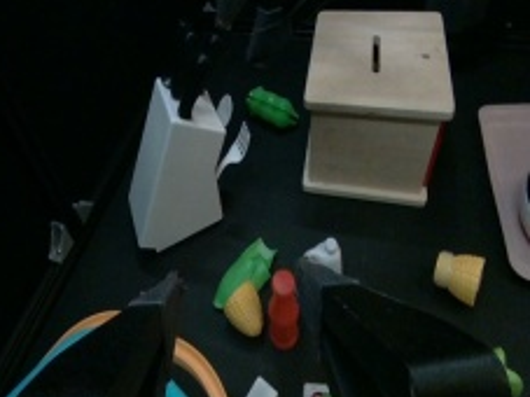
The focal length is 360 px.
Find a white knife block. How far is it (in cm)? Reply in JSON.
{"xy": [173, 194], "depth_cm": 42.7}
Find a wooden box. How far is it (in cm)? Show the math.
Location: (379, 94)
Opposite edges: (306, 105), (453, 109)
Apparent span = √((453 - 306)² + (109 - 105)²) = 147 px
Real span ≈ 14.8 cm
Depth = focal length × real span / apparent span = 360 × 14.8 / 147 = 36.2 cm
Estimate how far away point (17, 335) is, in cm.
41.4
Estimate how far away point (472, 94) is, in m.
0.522
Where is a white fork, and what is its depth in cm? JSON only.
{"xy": [241, 145], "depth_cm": 42.8}
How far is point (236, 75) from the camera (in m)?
0.634
